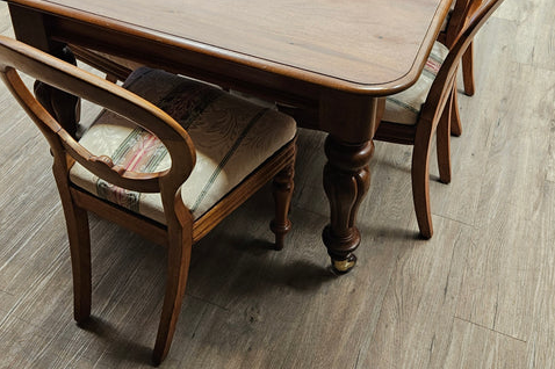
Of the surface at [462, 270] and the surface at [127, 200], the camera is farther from the surface at [462, 270].
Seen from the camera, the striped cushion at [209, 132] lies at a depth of 2.09 m.
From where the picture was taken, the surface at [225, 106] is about 2.16 m away.
